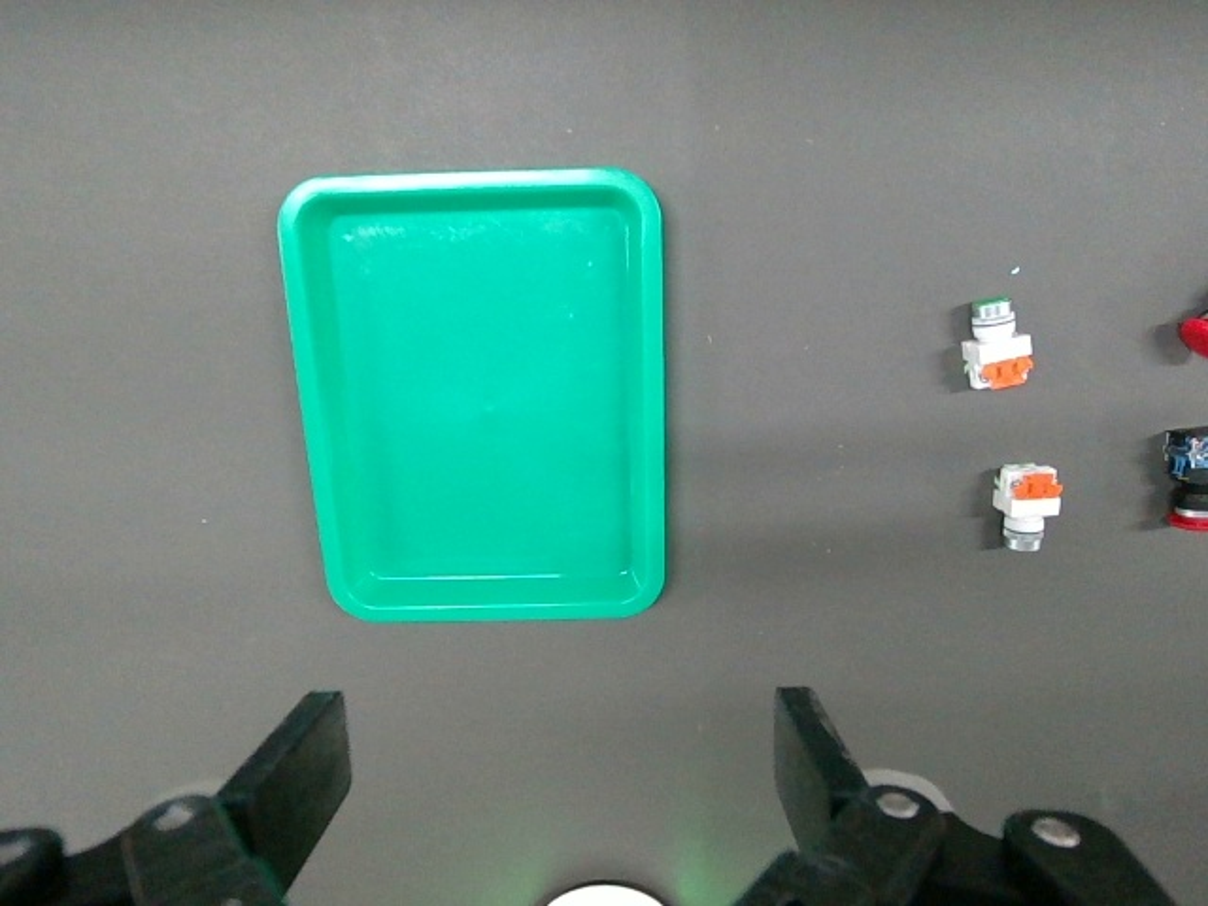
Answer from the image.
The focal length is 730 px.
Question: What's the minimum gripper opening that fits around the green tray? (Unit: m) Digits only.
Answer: 0.26

